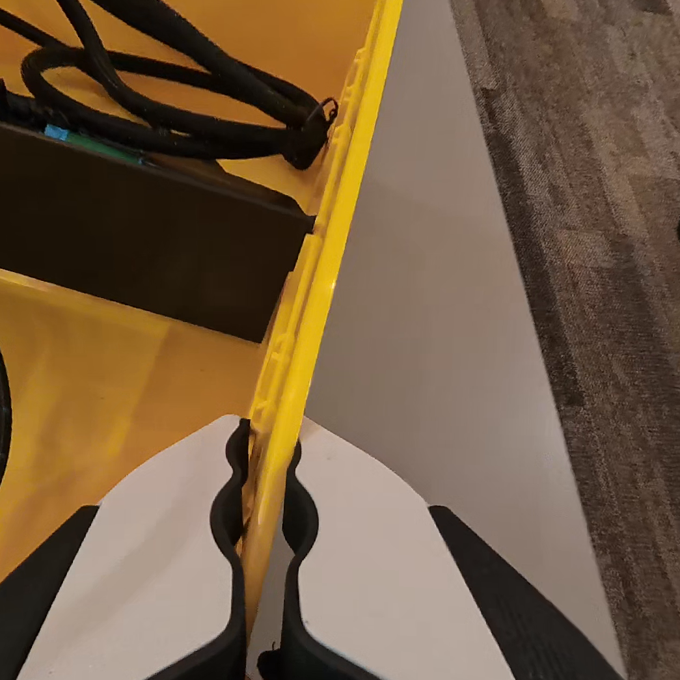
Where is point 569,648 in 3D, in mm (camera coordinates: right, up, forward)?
(31, -41, 68)

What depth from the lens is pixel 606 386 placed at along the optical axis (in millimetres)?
1277

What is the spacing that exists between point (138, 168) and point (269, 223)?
0.140 feet

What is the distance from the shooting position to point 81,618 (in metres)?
0.063

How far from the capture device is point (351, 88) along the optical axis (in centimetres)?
22.0

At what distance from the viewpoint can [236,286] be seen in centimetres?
20.2

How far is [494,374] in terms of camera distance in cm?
27.0

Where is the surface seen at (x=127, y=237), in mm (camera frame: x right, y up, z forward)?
(-76, 35, 188)

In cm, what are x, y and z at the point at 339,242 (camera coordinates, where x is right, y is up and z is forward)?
(-0.1, 2.4, 14.6)

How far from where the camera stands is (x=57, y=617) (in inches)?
2.46

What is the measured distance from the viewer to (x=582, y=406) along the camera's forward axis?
1228mm

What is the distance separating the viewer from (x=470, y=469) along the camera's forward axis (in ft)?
0.778

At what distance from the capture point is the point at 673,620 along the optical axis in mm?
1005
